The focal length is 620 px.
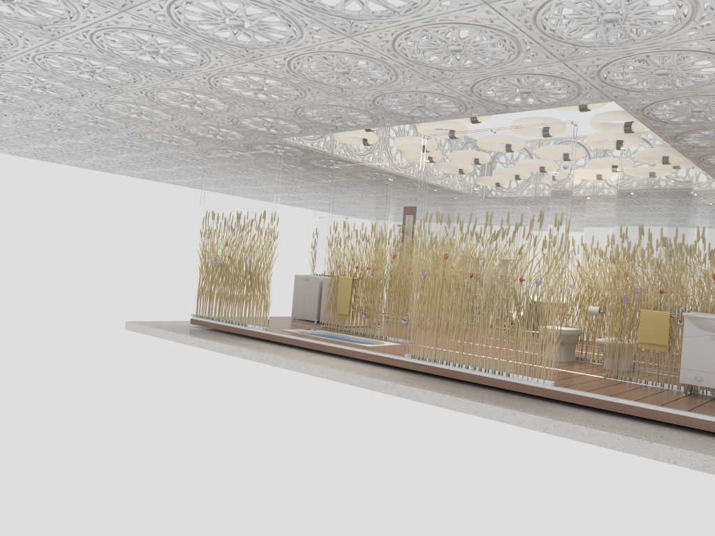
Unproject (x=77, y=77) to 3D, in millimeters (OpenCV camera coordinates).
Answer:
(-3021, -2058, 6673)

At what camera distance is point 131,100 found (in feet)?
24.7

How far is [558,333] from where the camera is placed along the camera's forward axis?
6100mm

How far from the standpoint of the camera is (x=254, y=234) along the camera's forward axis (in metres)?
9.09

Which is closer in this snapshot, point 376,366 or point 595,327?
point 376,366

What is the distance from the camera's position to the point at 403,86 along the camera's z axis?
6.04m

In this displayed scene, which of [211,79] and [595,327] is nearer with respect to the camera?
[211,79]

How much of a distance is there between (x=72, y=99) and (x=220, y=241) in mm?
2922

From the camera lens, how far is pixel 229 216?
9509 millimetres

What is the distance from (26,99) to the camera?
7894mm

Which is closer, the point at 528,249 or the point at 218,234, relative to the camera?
the point at 528,249

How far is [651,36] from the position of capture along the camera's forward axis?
4379mm

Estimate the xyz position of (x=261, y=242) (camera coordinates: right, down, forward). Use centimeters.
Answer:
(-139, -37, 898)

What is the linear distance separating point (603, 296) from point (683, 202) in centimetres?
202

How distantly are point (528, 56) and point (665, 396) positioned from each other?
3.52 meters

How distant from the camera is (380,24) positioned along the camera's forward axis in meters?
4.57

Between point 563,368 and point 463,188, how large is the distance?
2.53 meters

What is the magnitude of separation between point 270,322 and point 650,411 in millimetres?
6154

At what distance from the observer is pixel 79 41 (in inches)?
217

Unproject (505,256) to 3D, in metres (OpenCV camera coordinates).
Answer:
(1.54, -0.12, 6.44)

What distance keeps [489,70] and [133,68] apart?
3.47m

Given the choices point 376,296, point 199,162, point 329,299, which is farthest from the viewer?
point 199,162

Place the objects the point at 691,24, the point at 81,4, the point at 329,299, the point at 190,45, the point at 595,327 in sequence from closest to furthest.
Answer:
the point at 691,24
the point at 81,4
the point at 190,45
the point at 595,327
the point at 329,299
